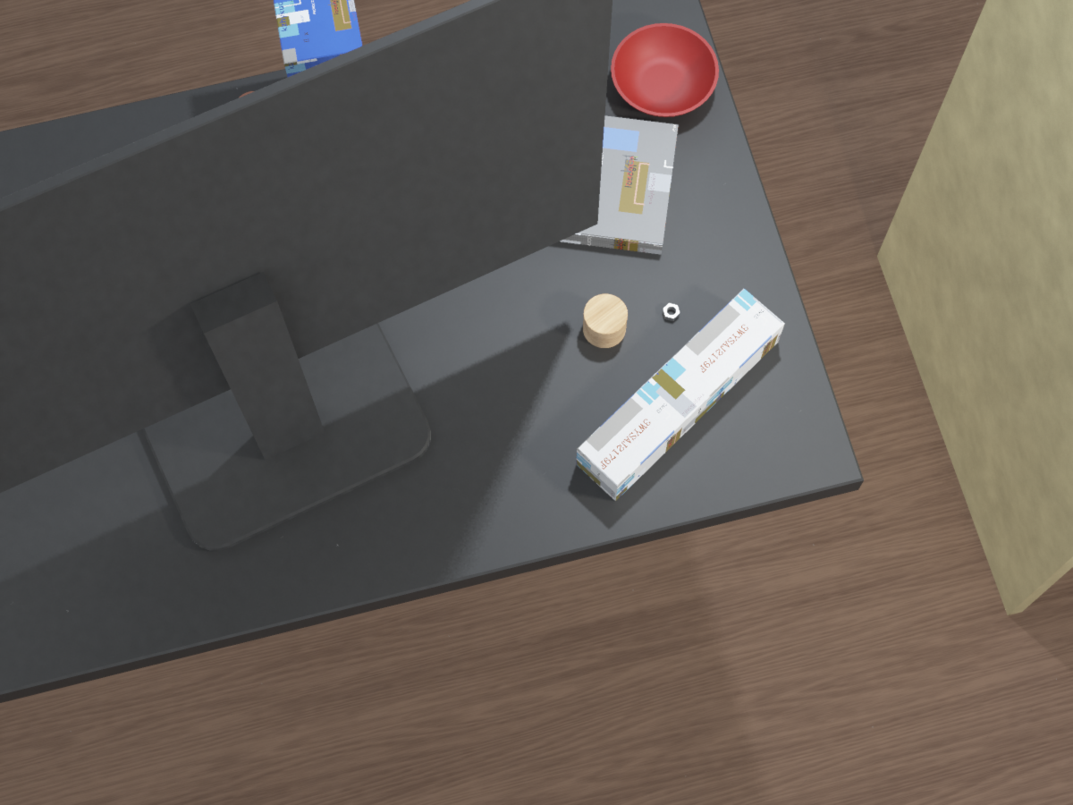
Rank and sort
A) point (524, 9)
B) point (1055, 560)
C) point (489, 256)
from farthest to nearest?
point (1055, 560) > point (489, 256) > point (524, 9)

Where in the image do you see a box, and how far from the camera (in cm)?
(679,394), 138.5 cm

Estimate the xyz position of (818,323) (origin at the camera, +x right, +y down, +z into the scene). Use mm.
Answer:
(394, -111, 2324)

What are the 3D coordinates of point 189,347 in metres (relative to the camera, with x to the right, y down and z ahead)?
(-0.254, -0.040, 1.215)

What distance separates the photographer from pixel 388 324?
1454mm

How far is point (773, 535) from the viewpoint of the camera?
2215mm

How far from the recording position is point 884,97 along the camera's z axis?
8.046 ft

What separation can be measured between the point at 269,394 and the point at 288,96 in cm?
35.0

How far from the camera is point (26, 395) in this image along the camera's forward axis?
3.819 feet

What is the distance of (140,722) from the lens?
213.0 centimetres

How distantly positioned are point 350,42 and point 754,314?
15.95 inches

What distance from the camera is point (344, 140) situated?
41.91 inches

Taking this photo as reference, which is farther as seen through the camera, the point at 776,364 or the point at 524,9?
the point at 776,364

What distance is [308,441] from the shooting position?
1.405m

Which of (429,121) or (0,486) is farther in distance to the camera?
(0,486)

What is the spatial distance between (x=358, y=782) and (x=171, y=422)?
2.741 feet

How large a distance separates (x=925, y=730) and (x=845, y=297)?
60.9 centimetres

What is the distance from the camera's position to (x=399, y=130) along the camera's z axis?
1084 mm

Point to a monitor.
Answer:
(308, 229)
